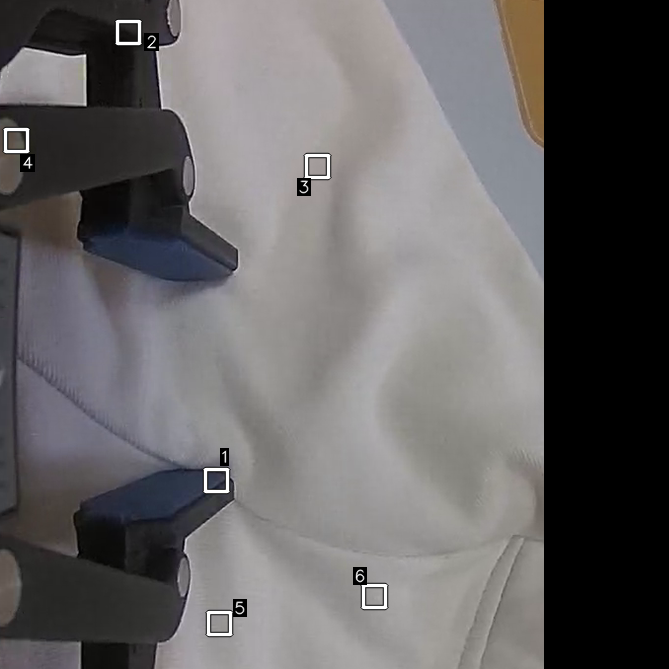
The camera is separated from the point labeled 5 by 149 millimeters.
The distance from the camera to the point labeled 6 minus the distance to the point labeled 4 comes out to 88 millimeters.
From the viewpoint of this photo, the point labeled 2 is 88 millimeters away.
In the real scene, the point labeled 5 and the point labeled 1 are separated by 36 millimeters, point to point.
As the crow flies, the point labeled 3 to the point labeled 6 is 98 millimeters.
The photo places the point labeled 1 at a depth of 138 millimeters.
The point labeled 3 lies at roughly 164 millimeters from the camera.
